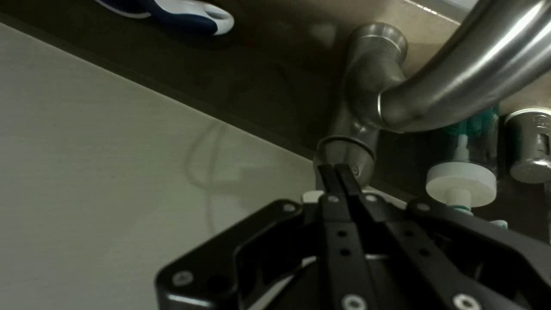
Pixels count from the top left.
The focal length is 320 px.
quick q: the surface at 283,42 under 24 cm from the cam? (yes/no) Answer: No
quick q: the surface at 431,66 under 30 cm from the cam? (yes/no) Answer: Yes
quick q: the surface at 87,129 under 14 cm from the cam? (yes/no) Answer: No
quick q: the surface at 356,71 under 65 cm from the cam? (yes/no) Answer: Yes
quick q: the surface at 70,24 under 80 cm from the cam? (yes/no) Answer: Yes
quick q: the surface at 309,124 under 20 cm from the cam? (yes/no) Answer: No
